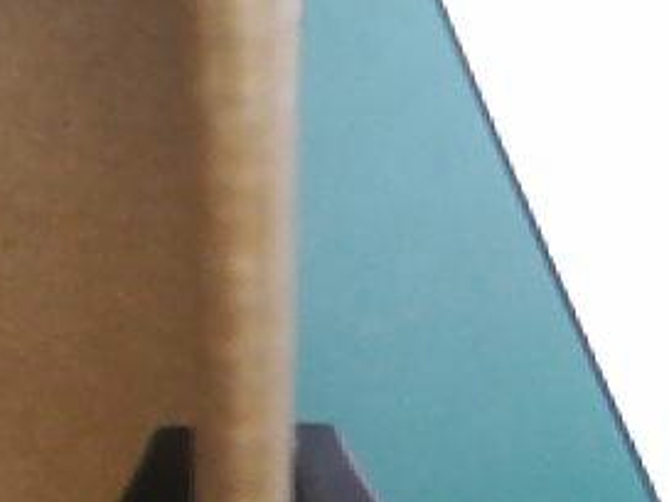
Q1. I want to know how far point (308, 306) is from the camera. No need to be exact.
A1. 299 mm

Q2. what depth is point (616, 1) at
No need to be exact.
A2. 345 mm

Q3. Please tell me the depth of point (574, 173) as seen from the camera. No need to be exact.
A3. 340 mm

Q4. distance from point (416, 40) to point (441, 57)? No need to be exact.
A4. 8 mm

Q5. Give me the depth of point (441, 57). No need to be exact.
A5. 306 mm

